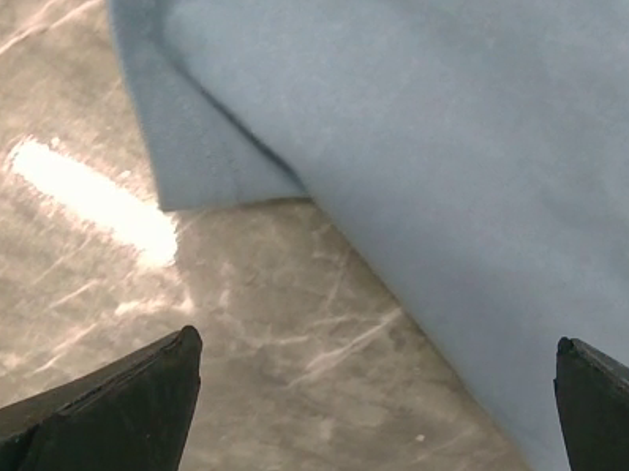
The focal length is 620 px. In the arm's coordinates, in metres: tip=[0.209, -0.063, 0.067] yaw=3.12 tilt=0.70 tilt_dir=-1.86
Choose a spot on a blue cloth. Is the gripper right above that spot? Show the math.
Blue cloth: pixel (598, 117)
Where the gripper would land: (345, 291)
Gap right in the image: about 0.086 m
Gap up in the image: about 0.058 m
Image right, in the arm's axes = (cos(yaw), sin(yaw)) = (cos(3.12), sin(3.12)) = (-1.000, 0.022)
Image up, in the arm's axes = (-sin(yaw), cos(yaw)) = (-0.022, -1.000)
Move = gap right * image right + gap up * image up = 0.086 * (-1.000, 0.022) + 0.058 * (-0.022, -1.000) = (-0.087, -0.056) m
New position = tip + move = (0.209, -0.063) + (-0.087, -0.056) = (0.122, -0.119) m
Distance to move = sqrt((-0.087)^2 + (-0.056)^2) = 0.103 m
Lined up (within 0.02 m)? 0.103 >= 0.02, so no
